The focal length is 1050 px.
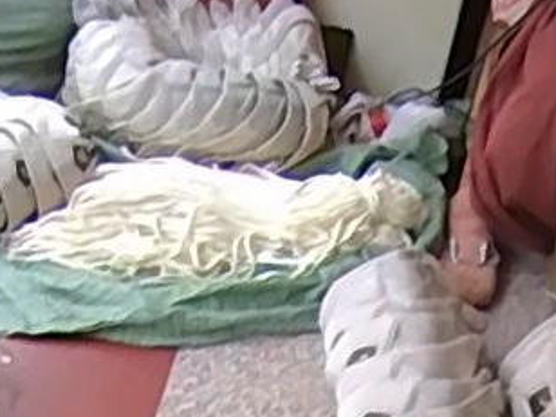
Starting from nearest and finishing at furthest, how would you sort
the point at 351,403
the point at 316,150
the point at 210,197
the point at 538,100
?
the point at 351,403, the point at 538,100, the point at 210,197, the point at 316,150

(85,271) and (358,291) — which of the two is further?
(85,271)

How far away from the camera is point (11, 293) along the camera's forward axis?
1362mm

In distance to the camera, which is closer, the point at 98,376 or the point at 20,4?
the point at 98,376

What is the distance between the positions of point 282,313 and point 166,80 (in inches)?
15.91

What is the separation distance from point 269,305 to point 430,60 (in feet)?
2.272

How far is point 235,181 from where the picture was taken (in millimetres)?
1523

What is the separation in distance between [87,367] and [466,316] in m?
0.461

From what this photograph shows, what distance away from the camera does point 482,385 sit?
1147 millimetres

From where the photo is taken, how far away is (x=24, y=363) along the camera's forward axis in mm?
1255

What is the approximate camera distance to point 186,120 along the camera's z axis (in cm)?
152.6

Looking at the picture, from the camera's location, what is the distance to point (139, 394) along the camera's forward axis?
122.1 cm

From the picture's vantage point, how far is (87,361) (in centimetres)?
126.6

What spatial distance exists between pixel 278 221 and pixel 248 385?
0.264 metres

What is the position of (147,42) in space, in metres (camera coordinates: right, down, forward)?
(-0.200, -0.254, 1.606)

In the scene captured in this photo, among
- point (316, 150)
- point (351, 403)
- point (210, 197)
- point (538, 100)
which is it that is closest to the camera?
point (351, 403)

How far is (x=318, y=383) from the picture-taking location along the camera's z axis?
4.194 feet

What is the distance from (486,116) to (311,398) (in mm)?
472

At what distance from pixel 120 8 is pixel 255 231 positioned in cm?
46.4

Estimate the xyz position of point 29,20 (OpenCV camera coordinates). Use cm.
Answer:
(-39.8, -30.1, 167.1)

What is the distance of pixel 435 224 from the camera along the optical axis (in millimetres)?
1498

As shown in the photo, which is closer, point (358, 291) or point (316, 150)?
point (358, 291)

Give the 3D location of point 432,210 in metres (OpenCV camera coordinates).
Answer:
(0.219, 0.003, 1.509)
